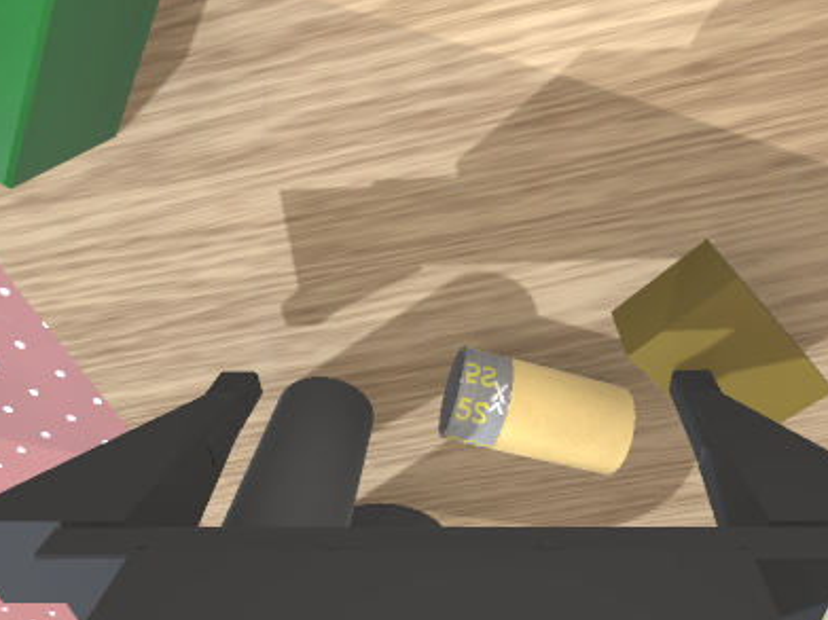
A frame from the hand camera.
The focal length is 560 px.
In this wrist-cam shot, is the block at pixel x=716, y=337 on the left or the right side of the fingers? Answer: Confirmed: right.
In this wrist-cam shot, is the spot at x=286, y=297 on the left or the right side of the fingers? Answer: Confirmed: left.
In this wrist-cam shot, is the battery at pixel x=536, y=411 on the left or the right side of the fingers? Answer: Confirmed: right.
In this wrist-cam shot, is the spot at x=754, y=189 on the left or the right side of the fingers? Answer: Confirmed: right.
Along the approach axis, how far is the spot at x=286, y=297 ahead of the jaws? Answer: Still 0.7in.
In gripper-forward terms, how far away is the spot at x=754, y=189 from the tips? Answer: Something like 0.8in.
